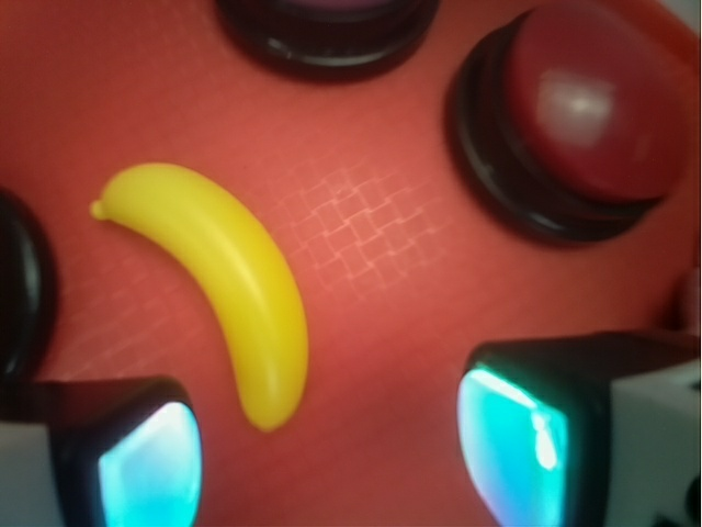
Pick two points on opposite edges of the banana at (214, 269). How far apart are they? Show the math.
Actual span ≈ 8.1 cm
Endpoints: (135, 165), (304, 386)
Apparent span = √((304 - 135)² + (386 - 165)²) = 278 px
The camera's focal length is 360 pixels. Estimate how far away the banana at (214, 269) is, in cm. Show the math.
Depth = focal length × actual span / apparent span = 360 × 8.1 / 278 = 10.5 cm
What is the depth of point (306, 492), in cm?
11.1
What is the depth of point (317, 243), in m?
0.121
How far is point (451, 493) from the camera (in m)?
0.115
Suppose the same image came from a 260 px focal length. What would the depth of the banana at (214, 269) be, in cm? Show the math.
Depth = focal length × actual span / apparent span = 260 × 8.1 / 278 = 7.6 cm
